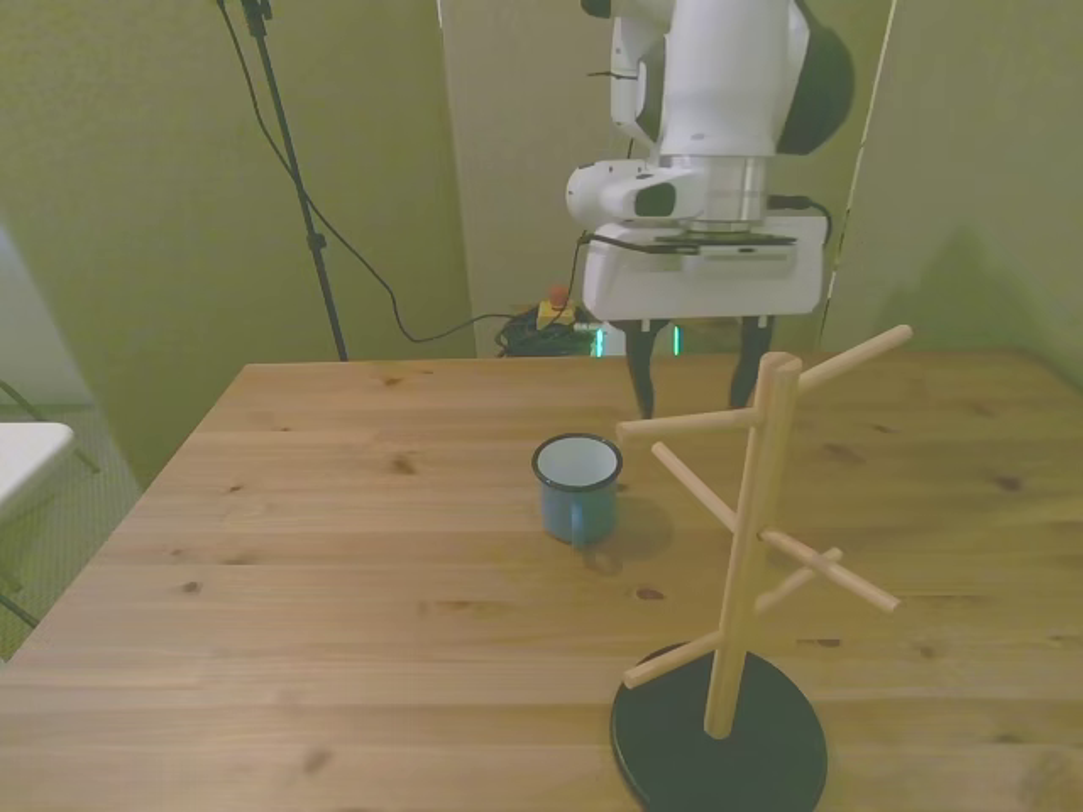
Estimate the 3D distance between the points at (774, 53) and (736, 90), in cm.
3.6
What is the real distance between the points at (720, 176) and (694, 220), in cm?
3.5
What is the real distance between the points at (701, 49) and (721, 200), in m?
0.103
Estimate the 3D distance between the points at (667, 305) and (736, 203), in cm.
9.3
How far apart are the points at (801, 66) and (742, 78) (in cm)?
11.3
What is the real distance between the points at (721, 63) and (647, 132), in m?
0.116
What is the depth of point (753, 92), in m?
0.472
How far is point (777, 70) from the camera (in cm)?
47.4
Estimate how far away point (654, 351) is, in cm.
56.4
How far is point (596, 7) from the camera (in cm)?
85.8
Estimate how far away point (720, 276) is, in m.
0.543
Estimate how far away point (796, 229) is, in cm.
54.0
